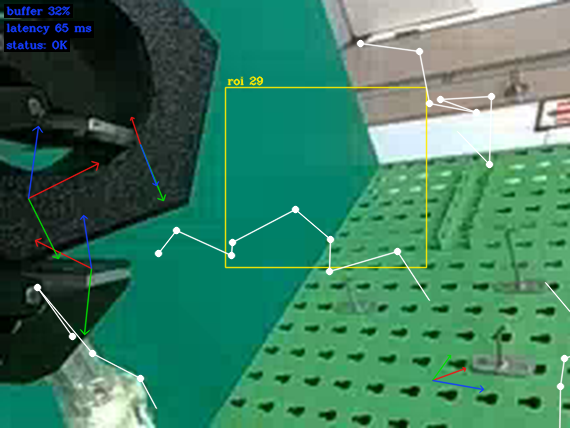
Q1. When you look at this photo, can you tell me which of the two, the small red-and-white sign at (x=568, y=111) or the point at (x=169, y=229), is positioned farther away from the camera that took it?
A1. the small red-and-white sign at (x=568, y=111)

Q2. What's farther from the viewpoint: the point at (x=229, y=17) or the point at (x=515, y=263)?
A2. the point at (x=229, y=17)

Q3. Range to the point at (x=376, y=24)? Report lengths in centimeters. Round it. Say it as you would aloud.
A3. two hundred ninety centimetres

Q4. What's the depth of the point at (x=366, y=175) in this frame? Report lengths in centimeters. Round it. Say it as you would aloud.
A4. one hundred twenty-three centimetres

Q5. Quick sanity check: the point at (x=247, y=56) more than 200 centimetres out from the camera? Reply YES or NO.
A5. NO

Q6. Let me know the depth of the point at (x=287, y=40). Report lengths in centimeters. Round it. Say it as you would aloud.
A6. one hundred two centimetres

